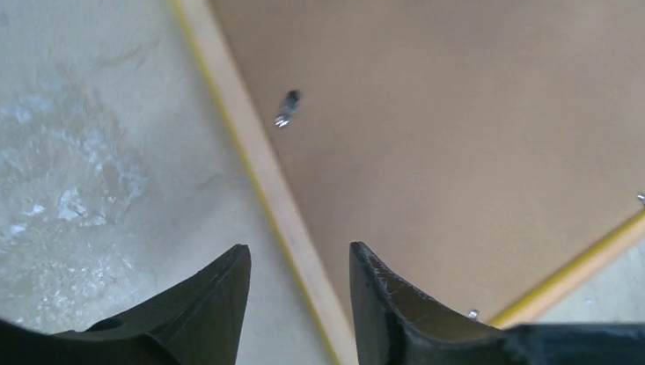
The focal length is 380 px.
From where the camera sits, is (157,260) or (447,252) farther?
(447,252)

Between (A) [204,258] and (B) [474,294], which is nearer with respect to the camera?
(A) [204,258]

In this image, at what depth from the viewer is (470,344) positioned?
1.62 inches

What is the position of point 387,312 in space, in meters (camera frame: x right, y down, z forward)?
(0.014, 0.028, 0.080)

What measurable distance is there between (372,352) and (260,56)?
17.9 centimetres

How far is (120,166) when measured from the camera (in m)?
0.199

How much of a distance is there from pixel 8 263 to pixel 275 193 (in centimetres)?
13.9

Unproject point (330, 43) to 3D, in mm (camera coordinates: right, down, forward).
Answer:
(5, -86, 235)

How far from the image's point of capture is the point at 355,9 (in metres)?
0.240

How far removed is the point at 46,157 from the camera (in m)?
0.187

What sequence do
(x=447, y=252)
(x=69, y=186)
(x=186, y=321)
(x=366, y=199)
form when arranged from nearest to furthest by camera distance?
(x=186, y=321), (x=69, y=186), (x=366, y=199), (x=447, y=252)

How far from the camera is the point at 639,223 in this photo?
34.2cm

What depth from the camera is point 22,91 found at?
0.183m

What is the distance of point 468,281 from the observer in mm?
278

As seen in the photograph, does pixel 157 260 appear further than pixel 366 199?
No

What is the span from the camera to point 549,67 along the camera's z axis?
29.9 centimetres

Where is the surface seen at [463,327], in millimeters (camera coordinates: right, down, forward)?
(26, 27, 70)

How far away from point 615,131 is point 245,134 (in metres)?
0.319

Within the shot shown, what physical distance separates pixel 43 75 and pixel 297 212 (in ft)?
0.494

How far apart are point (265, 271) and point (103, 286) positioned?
87 millimetres

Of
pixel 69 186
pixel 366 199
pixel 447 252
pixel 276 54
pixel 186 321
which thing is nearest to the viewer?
pixel 186 321

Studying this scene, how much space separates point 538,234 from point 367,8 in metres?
0.217

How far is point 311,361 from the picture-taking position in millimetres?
240
